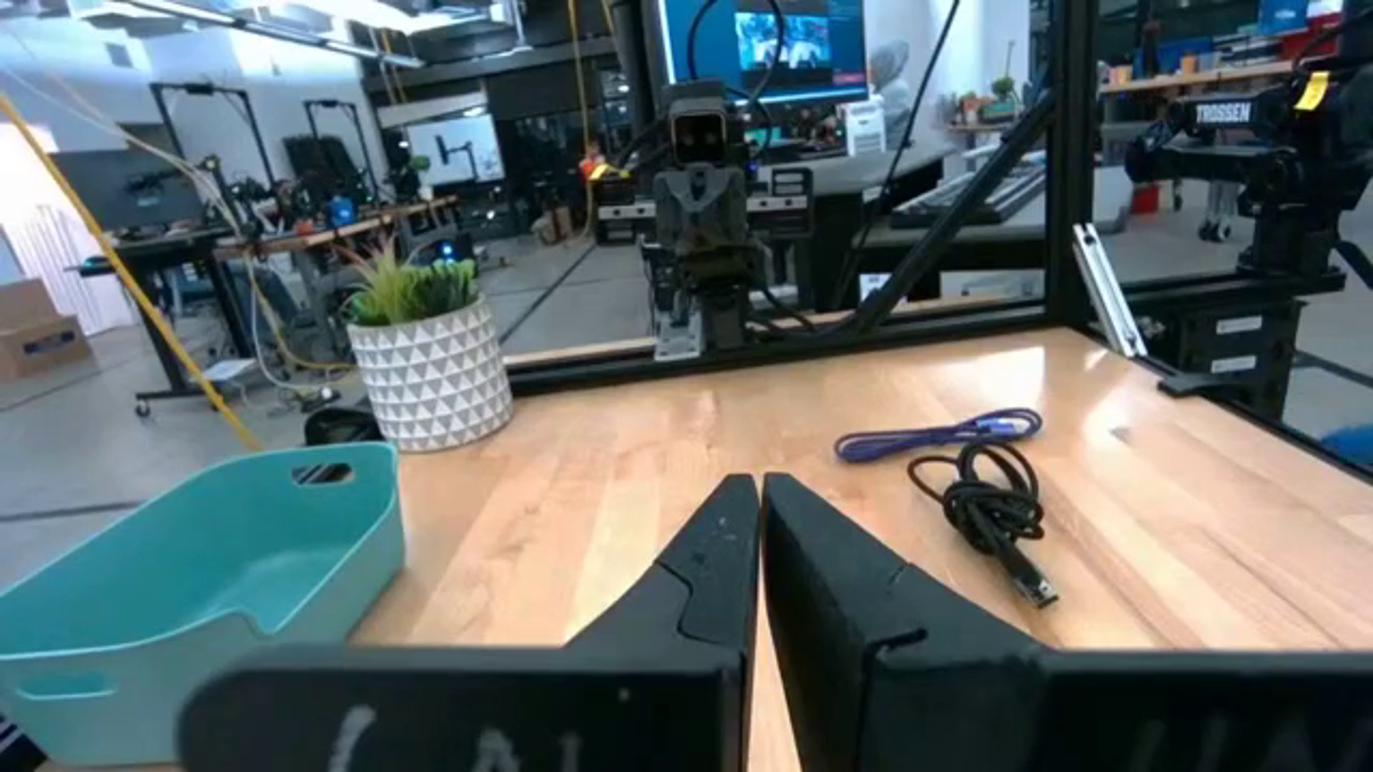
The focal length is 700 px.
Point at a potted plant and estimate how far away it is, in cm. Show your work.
Pixel: (421, 329)
Edge pixels: (405, 266), (450, 447)
Size in the image = √((450 - 405)² + (447 - 266)²) = 187 px
Real size ≈ 17.2 cm
Distance = focal length × real size / size in the image = 700 × 17.2 / 187 = 64.4 cm
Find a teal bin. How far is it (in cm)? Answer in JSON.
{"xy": [249, 565], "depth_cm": 46.9}
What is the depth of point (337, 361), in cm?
456.2
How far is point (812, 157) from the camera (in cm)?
148.5
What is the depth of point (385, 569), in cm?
43.1
